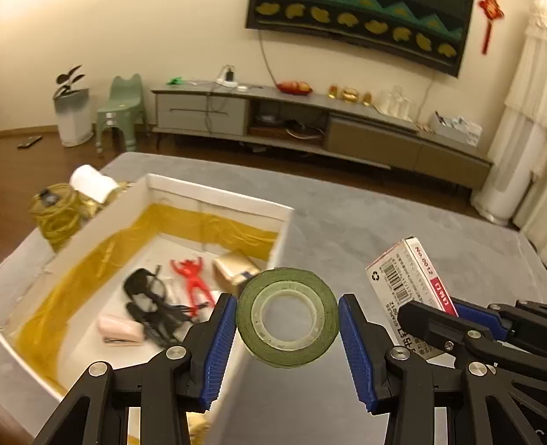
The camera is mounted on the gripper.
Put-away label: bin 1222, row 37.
is the white box at (218, 198) nearer to camera compared to the spot at pixel (303, 95)
(Y/N)

Y.

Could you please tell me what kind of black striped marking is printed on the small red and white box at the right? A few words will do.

A barcode

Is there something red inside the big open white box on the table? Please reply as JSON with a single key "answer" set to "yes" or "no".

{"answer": "yes"}

camera to the point at (54, 211) distance pls
I need it in metres. A rough figure will do.

Estimated at 0.3 m.

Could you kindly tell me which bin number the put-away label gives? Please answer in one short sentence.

The label gives bin 1222.

The green chair at (121, 109) is how far from the camera? I need it in metres. A rough figure will do.

The green chair at (121, 109) sits about 1.6 m away.

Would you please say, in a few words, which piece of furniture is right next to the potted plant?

The green chair

